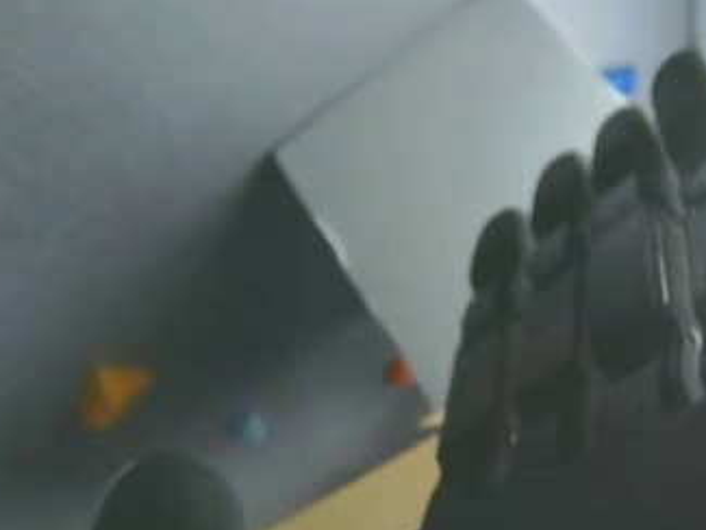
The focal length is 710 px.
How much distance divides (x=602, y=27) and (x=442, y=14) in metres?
0.117

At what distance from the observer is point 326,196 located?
1.159 ft

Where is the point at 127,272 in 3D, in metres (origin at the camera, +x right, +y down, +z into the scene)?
(-0.113, 0.005, 0.399)

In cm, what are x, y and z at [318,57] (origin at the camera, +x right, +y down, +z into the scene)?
(-1.4, -9.5, 35.4)

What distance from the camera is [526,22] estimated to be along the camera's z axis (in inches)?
13.60

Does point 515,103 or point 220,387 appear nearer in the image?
point 515,103

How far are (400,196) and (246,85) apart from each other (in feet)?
0.278

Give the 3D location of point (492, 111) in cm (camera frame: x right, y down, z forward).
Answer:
(6.4, -7.1, 33.3)

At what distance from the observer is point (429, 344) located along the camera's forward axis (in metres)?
0.298

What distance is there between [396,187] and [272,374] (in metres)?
0.235

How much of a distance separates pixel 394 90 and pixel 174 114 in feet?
0.329

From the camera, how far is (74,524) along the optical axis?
1.802 feet

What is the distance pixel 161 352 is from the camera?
0.459 metres

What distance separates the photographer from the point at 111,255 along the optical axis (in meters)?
0.387

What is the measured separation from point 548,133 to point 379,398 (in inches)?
14.26

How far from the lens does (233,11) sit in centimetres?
32.2

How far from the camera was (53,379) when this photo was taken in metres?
0.432

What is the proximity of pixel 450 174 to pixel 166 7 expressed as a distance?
129mm

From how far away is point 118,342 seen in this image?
1.428ft

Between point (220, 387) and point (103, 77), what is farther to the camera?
point (220, 387)

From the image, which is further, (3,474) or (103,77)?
(3,474)
